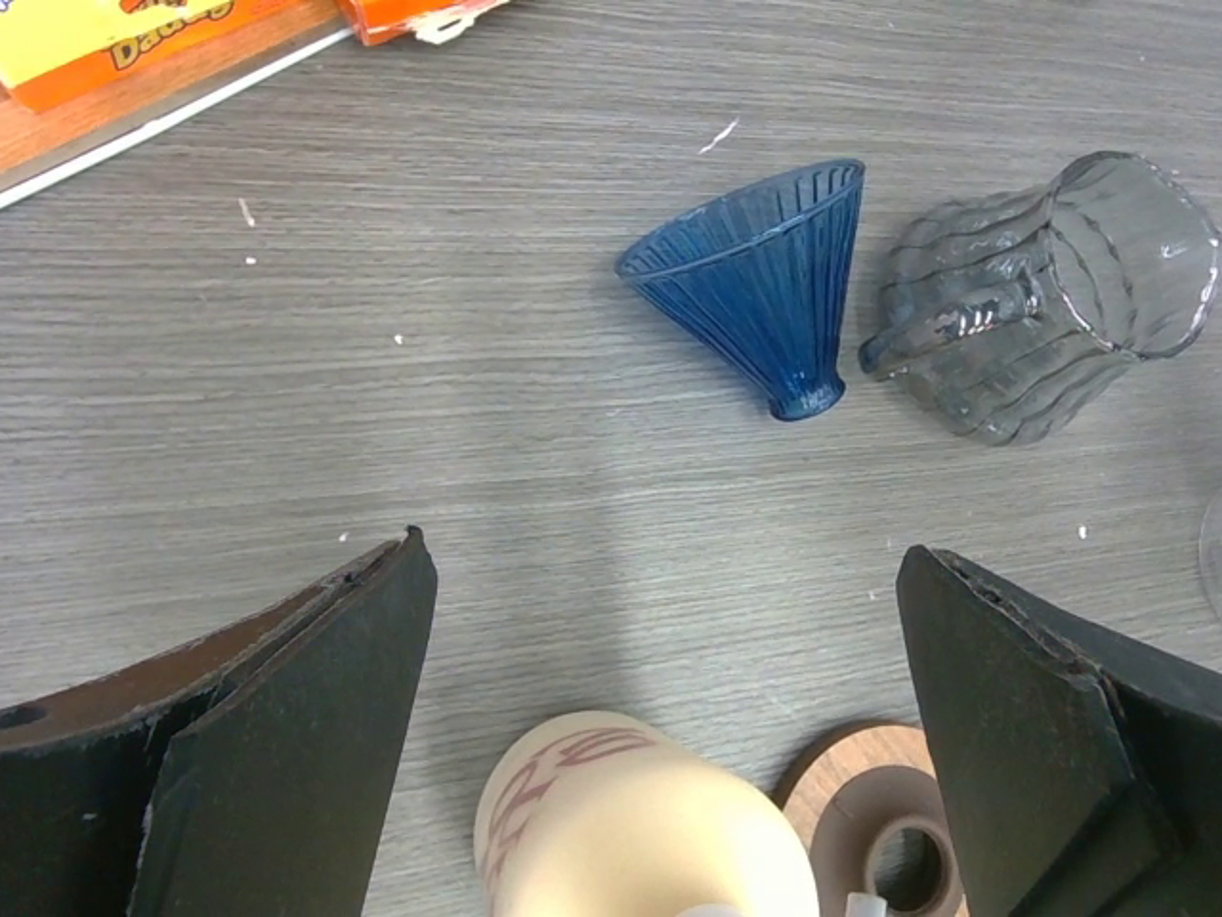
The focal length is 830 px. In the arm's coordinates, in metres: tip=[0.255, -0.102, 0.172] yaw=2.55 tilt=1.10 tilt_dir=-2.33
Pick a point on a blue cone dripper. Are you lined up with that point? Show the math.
Blue cone dripper: at (739, 268)
Spot straight below the gripper: (543, 594)
Offset right in the picture ≈ 0.051 m
Offset up in the picture ≈ 0.104 m
Picture right, in the arm's axes = (cos(yaw), sin(yaw)) = (cos(2.55), sin(2.55)) = (-0.830, 0.558)
Picture up, in the arm's axes = (-sin(yaw), cos(yaw)) = (-0.558, -0.830)
Move = offset right × picture right + offset up × picture up = 0.051 × (-0.830, 0.558) + 0.104 × (-0.558, -0.830) = (-0.100, -0.058) m
Goal = tip + move = (0.255, -0.102) + (-0.100, -0.058) = (0.155, -0.160) m
Distance to move = √((-0.100)² + (-0.058)²) = 0.116 m
Lined up (within 0.02 m)? 0.116 ≥ 0.02, so no
